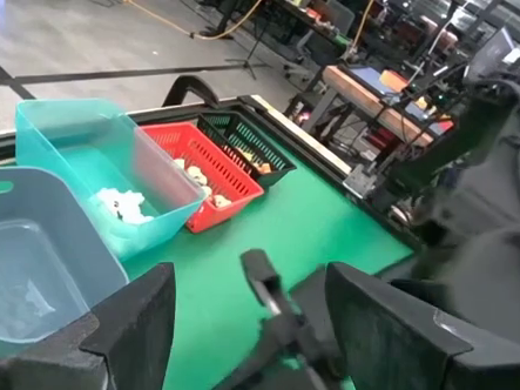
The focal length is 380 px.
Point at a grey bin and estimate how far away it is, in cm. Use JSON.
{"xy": [31, 266], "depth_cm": 32.2}
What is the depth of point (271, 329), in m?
0.284
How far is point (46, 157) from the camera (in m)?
0.353
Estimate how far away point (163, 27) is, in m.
3.937
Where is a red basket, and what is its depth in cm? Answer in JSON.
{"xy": [180, 139], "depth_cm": 53.9}
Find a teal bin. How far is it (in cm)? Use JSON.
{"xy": [80, 140], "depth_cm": 45.9}
